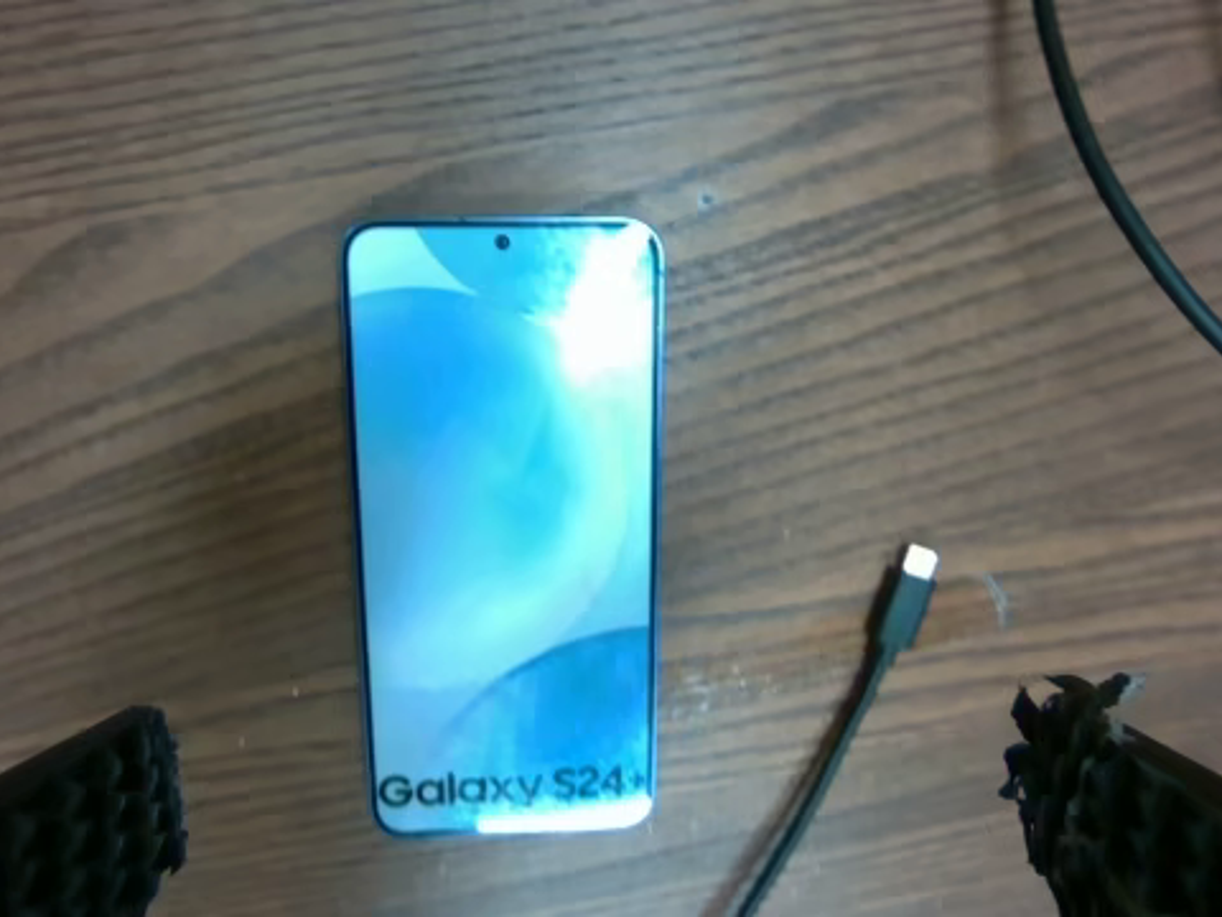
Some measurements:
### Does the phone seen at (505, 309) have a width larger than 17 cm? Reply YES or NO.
NO.

